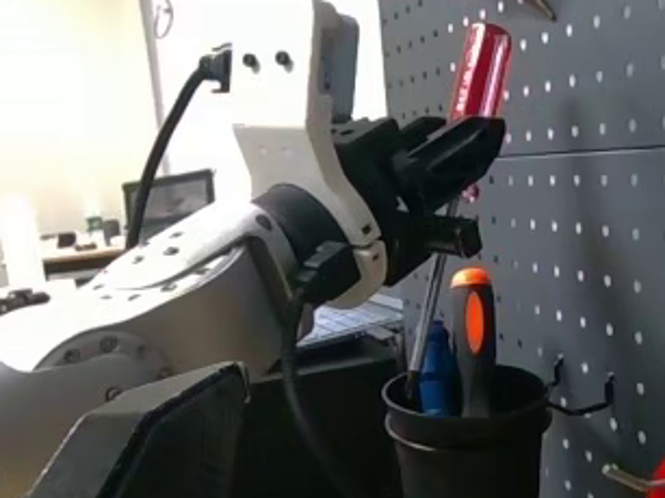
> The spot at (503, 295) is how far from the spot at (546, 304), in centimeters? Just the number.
5.0
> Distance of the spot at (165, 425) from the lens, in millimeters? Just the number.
84
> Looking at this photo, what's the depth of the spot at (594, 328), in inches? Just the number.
15.6
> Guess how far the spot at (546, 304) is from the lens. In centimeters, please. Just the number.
44.1
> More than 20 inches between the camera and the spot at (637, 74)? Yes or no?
No
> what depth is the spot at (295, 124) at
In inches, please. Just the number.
12.3
